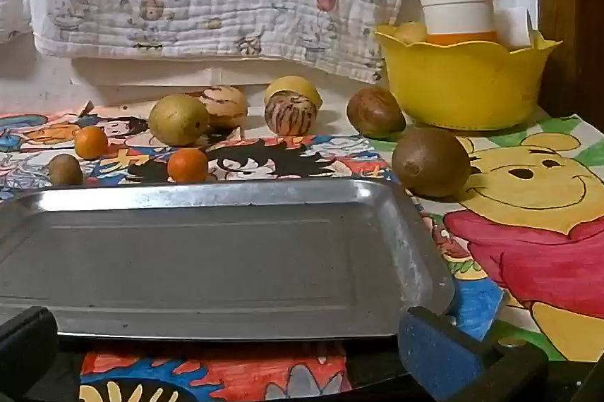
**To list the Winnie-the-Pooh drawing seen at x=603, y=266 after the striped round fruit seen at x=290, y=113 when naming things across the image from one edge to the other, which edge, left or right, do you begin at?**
Left.

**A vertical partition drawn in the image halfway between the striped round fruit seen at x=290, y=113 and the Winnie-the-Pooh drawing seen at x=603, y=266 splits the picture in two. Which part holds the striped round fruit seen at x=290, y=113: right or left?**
Left.

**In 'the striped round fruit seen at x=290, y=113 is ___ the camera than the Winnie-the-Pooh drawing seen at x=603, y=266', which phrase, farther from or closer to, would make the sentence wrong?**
Closer to.

